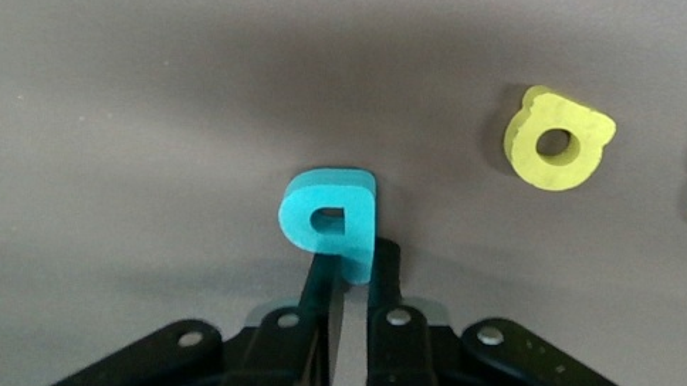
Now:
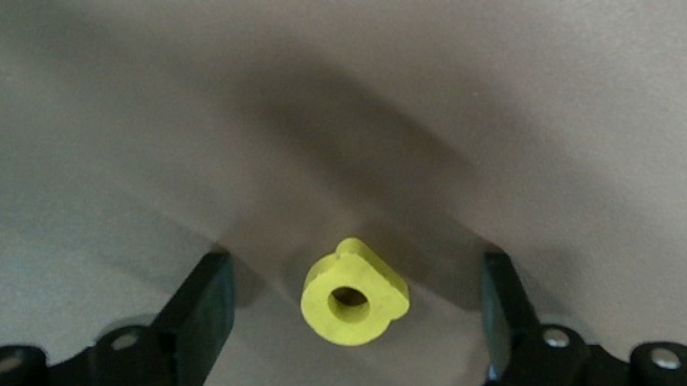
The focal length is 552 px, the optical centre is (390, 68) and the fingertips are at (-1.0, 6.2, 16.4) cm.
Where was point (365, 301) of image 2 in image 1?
[569, 141]
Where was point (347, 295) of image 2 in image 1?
[548, 144]
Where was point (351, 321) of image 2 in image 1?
[565, 163]
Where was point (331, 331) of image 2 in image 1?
[550, 180]
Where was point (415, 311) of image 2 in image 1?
[619, 133]
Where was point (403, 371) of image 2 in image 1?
[629, 199]
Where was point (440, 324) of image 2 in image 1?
[644, 140]
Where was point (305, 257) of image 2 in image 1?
[497, 122]
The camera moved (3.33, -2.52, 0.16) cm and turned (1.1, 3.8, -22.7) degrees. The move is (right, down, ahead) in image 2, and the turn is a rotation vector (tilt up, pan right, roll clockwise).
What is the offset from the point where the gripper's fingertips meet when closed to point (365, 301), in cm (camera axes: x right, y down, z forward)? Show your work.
Same point in image 1: (569, 141)
Lens distortion: small
With the camera's turn undone = (569, 141) rotated by (-1.1, -3.8, 22.7) degrees = (488, 206)
Parallax in x = 488 - 365 = 123 px
Pixels from centre = 488 - 390 = 98 px
Depth = (focal length * move right - pixels from centre * move ahead) / parallax = (552 * 3.33 - 98 * 0.16) / 123 = (1838.16 - 15.68) / 123 = 1822.48 / 123 = 14.8 cm
Right of the camera = (x - centre x) * depth / focal length = (365 - 390) * 14.8 / 552 = -0.7 cm
Down from the camera = (y - centre y) * depth / focal length = (301 - 68) * 14.8 / 552 = 6.2 cm
From the fingertips = (right, down, depth) - fingertips = (-0.7, 6.2, 14.8) - (-1.0, 6.2, 16.4) = (0.3, 0.0, -1.6) cm
Between the fingers? yes
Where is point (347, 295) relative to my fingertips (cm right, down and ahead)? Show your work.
Same point in image 1: (548, 144)
Lens distortion: small
With the camera's turn undone = (548, 144) rotated by (-1.1, -3.8, 22.7) degrees = (468, 201)
Parallax in x = 468 - 347 = 121 px
Pixels from centre = 468 - 390 = 78 px
Depth = (focal length * move right - pixels from centre * move ahead) / parallax = (552 * 3.33 - 78 * 0.16) / 121 = (1838.16 - 12.48) / 121 = 1825.68 / 121 = 15.1 cm
Right of the camera = (x - centre x) * depth / focal length = (347 - 390) * 15.1 / 552 = -1.2 cm
Down from the camera = (y - centre y) * depth / focal length = (295 - 68) * 15.1 / 552 = 6.2 cm
From the fingertips = (right, down, depth) - fingertips = (-1.2, 6.2, 15.1) - (-1.0, 6.2, 16.4) = (-0.2, 0.0, -1.3) cm
Between the fingers? yes
